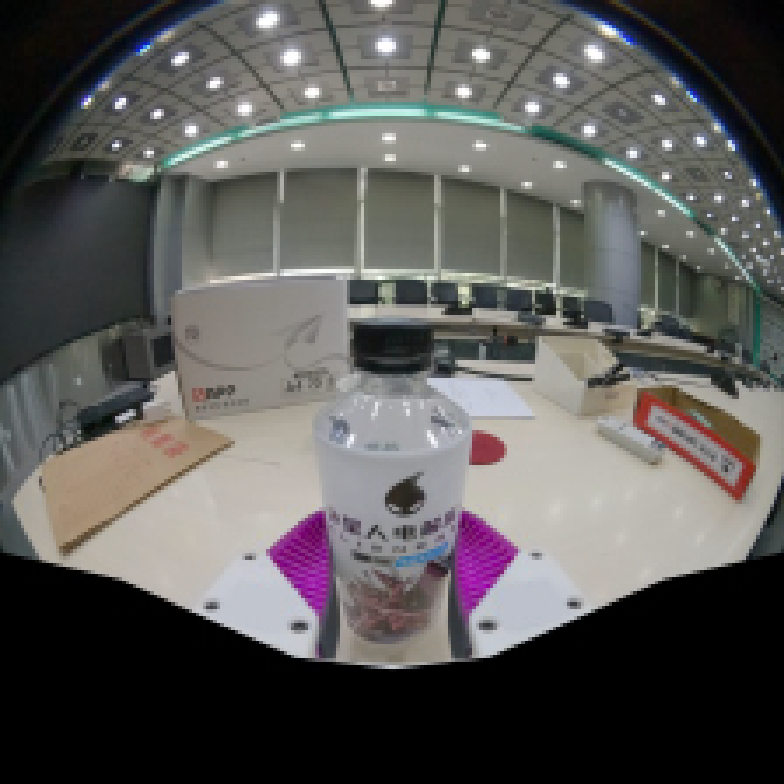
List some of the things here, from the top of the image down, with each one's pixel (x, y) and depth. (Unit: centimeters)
black office chair: [407, 292], 472.6 cm
black office chair: [442, 292], 497.9 cm
black office chair: [362, 292], 463.9 cm
black office chair: [484, 295], 496.6 cm
black office chair: [516, 299], 528.3 cm
black office chair: [544, 299], 540.5 cm
black office chair: [572, 306], 571.0 cm
black office chair: [596, 313], 304.3 cm
white cardboard box: [257, 344], 46.8 cm
white cardboard box: [565, 365], 52.6 cm
black desk microphone: [614, 376], 47.6 cm
white paper sheet: [481, 397], 58.7 cm
white remote control: [638, 442], 35.3 cm
red round pad: [484, 446], 41.0 cm

